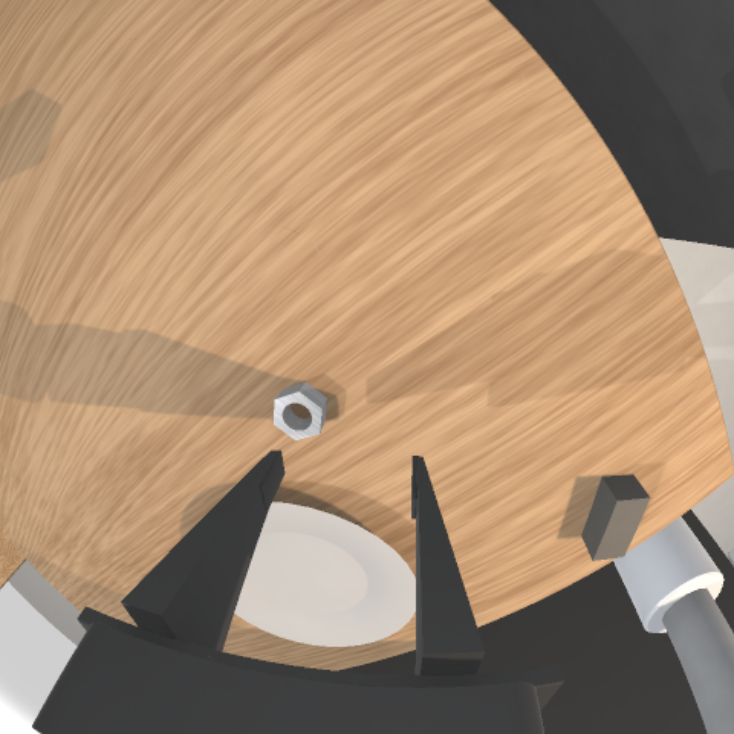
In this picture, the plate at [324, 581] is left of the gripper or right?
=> left
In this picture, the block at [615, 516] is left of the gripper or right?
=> right
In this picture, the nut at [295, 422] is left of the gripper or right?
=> left
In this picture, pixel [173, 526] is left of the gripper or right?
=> left
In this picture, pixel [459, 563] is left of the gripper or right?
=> right
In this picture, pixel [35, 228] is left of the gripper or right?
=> left
